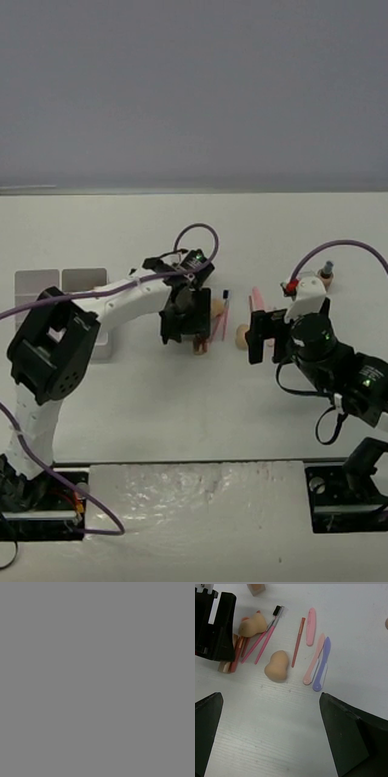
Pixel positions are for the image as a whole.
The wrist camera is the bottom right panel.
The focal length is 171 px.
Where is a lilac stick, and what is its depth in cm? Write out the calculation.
Position in the image: (323, 662)
Edge pixels: (316, 691), (330, 639)
Size in the image = √((330 - 316)² + (691 - 639)²) = 54 px
Real size ≈ 10.2 cm
Distance from the camera = focal length × real size / size in the image = 171 × 10.2 / 54 = 32.3 cm
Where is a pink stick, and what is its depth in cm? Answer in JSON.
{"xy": [310, 632], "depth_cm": 32.4}
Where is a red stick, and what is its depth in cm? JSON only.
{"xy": [297, 641], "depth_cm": 32.6}
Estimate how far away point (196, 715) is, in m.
0.10
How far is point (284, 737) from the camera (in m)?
0.29
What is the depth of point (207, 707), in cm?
11.5
